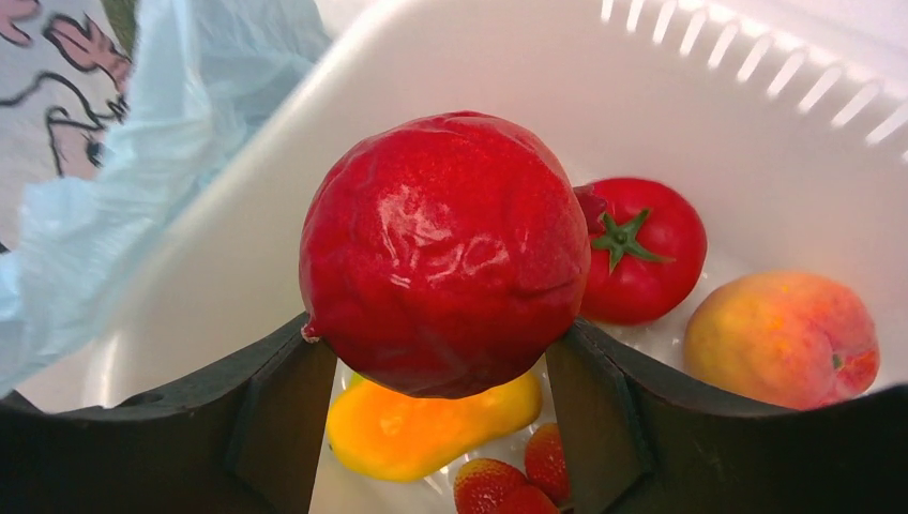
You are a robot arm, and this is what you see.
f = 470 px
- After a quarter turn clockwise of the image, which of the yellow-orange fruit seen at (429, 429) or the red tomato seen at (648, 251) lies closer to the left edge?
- The yellow-orange fruit
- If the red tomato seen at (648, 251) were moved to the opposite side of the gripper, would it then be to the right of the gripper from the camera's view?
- No
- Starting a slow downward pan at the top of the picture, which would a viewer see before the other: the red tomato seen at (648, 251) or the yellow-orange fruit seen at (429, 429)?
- The red tomato
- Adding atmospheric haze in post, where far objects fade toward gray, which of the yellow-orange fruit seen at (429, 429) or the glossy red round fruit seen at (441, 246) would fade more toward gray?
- The yellow-orange fruit
